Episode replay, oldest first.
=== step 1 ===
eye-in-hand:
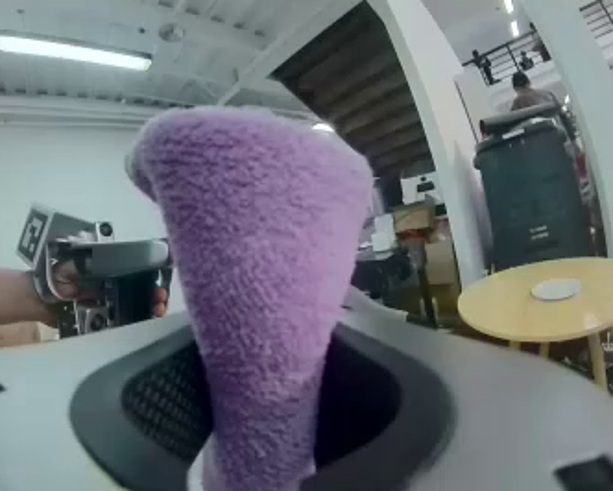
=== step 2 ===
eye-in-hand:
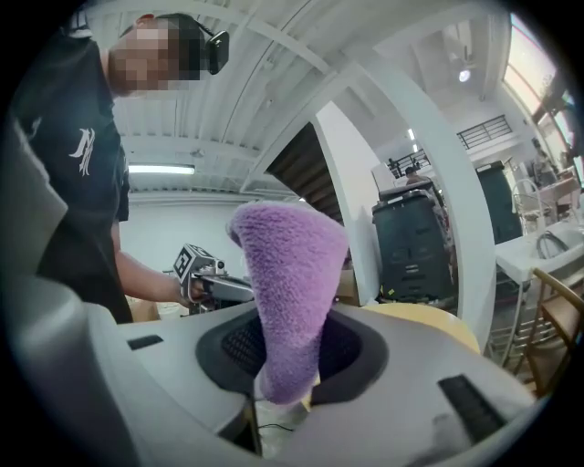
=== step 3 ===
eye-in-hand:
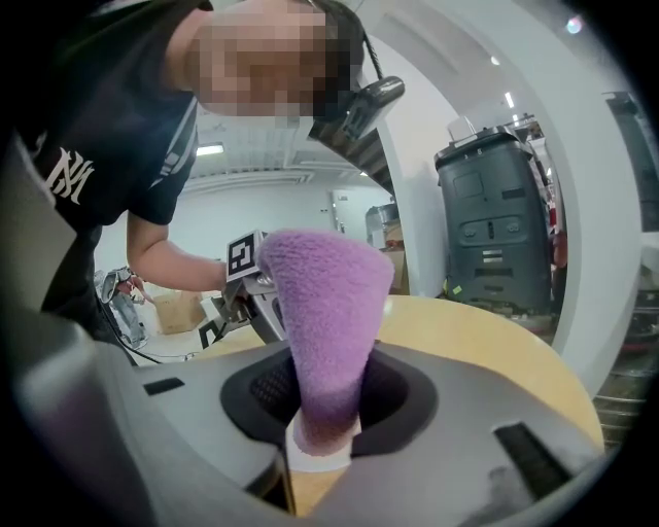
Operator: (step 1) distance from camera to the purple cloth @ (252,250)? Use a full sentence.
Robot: The purple cloth @ (252,250) lies at roughly 69 mm from the camera.
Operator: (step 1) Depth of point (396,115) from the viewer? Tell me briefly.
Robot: The camera sees point (396,115) at a depth of 2836 mm.
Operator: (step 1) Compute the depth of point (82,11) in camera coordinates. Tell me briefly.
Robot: The camera is separated from point (82,11) by 1022 mm.
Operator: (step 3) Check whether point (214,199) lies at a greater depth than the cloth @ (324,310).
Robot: yes
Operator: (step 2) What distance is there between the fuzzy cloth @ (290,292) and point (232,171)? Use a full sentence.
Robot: A string stretched from the fuzzy cloth @ (290,292) to point (232,171) would measure 2964 mm.
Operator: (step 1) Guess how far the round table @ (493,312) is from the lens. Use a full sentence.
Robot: The image puts the round table @ (493,312) at a depth of 759 mm.
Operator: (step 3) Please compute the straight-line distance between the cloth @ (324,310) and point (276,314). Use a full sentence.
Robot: As the crow flies, the cloth @ (324,310) to point (276,314) is 175 mm.
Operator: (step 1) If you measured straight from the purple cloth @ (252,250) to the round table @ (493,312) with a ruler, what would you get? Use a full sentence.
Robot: The purple cloth @ (252,250) and the round table @ (493,312) are 902 mm apart.
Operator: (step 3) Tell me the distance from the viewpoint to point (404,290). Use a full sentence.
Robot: Seen from the camera, point (404,290) lies at a depth of 970 mm.
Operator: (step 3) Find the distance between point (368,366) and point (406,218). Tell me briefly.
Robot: Going straight from point (368,366) to point (406,218) covers 969 mm.
